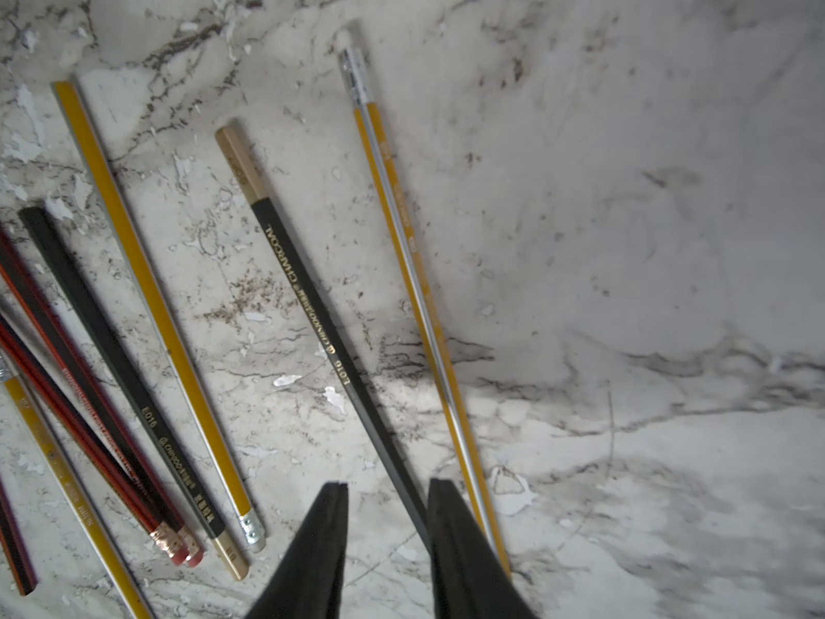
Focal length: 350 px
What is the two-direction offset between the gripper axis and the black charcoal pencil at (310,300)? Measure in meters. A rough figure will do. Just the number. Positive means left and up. (0.02, 0.04)
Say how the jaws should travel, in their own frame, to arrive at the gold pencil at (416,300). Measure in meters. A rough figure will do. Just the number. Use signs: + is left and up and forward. (-0.01, 0.04, 0.04)
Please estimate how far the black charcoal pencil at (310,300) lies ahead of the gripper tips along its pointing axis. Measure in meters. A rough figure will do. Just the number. 0.05
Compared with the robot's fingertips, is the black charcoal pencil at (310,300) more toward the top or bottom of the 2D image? top
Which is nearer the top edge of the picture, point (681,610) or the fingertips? the fingertips
